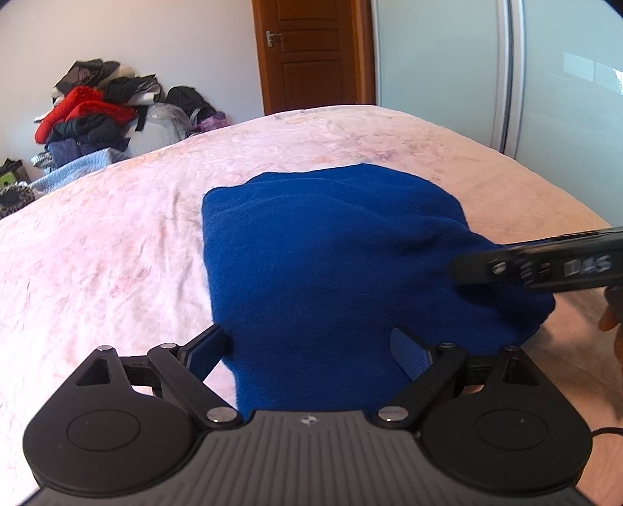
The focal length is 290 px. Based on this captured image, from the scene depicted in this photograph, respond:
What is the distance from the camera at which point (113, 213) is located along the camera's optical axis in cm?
36.3

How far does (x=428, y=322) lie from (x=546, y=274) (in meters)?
0.069

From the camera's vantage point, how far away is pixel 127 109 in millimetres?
1405

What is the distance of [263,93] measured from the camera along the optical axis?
2.088 meters

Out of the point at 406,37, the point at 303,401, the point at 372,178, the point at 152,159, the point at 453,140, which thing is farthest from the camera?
the point at 406,37

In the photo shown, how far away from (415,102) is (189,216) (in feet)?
3.608

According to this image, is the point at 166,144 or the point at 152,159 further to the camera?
the point at 166,144

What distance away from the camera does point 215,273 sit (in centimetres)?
18.3

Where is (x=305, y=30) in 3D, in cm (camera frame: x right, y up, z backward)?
(-2.2, 185.8, -184.4)

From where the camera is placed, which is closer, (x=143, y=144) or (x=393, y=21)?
(x=393, y=21)

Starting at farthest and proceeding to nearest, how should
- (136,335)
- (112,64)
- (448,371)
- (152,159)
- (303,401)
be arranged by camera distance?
(112,64) → (152,159) → (136,335) → (303,401) → (448,371)

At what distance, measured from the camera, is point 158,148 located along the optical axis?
155.4 centimetres

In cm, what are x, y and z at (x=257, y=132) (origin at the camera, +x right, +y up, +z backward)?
(-11.1, 27.6, -58.8)

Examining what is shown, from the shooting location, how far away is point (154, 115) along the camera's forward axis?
152.4 centimetres

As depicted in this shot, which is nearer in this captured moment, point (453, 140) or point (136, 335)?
point (136, 335)

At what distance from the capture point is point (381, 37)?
1.038 m

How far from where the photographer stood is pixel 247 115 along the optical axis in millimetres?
2150

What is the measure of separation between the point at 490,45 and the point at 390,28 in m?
0.582

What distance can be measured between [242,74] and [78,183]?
192.2cm

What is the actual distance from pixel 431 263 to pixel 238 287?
113 mm

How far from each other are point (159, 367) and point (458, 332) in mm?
137

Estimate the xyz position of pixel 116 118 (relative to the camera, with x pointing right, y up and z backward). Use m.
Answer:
(-1.169, 0.850, -1.337)

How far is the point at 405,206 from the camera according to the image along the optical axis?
0.205m
